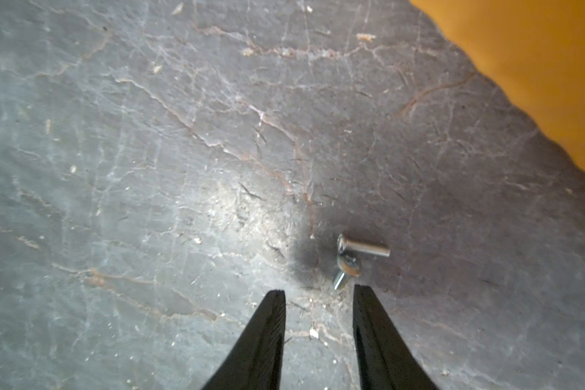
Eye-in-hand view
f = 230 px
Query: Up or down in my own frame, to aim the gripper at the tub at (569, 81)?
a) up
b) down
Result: a)
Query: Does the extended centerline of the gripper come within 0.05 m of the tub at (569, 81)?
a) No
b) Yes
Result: a)
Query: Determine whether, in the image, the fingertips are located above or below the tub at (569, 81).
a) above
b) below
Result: b)
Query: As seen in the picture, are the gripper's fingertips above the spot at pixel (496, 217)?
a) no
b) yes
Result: a)
